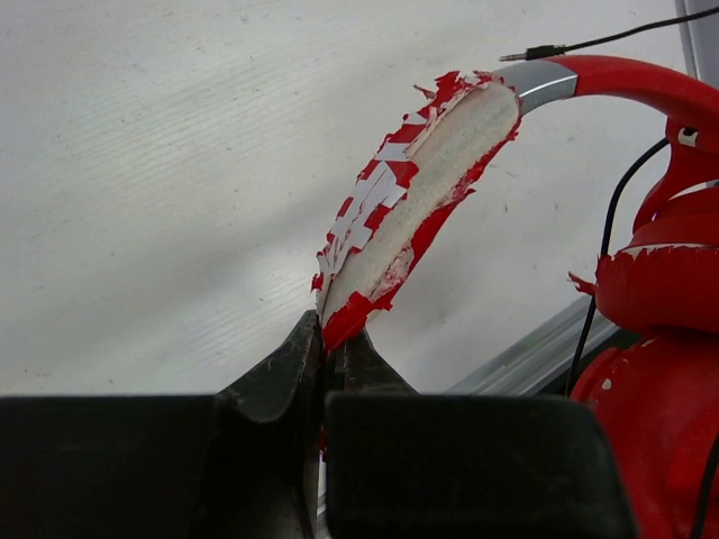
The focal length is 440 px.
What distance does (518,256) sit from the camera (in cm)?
34.7

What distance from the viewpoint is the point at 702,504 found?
145mm

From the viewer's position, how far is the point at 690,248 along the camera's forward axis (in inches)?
5.40

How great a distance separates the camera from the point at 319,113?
0.270 metres

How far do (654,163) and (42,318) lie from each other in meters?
0.478

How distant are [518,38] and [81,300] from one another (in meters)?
0.335

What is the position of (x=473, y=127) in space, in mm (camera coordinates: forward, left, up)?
(99, -27, 33)

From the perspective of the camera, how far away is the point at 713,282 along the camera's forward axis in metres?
0.132

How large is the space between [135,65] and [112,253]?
10.0cm

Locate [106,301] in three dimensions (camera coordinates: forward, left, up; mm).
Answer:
(241, 135, -15)

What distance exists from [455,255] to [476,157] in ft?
0.751

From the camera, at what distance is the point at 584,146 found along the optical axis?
1.167ft

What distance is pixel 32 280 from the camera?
22.6 centimetres

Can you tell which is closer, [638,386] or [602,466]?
[602,466]

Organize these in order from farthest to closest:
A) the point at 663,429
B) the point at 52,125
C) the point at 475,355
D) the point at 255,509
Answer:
the point at 475,355, the point at 52,125, the point at 663,429, the point at 255,509

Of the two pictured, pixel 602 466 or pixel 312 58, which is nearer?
pixel 602 466

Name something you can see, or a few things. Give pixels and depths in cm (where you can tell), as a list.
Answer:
- headband padding (421, 191): 10.2 cm
- plug (530, 52)

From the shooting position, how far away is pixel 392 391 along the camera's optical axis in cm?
8.3
